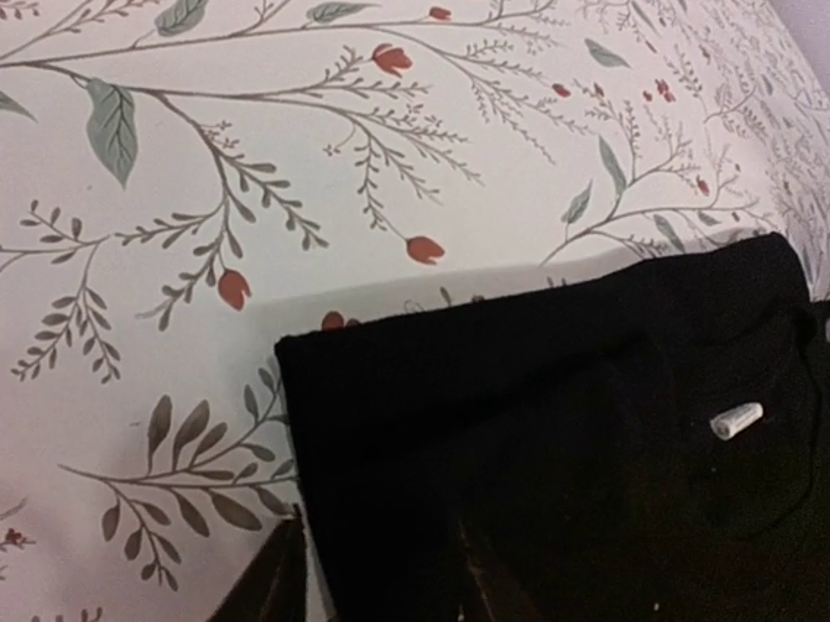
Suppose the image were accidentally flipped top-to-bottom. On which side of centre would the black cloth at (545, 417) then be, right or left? right
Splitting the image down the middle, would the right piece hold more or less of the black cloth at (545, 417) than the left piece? more
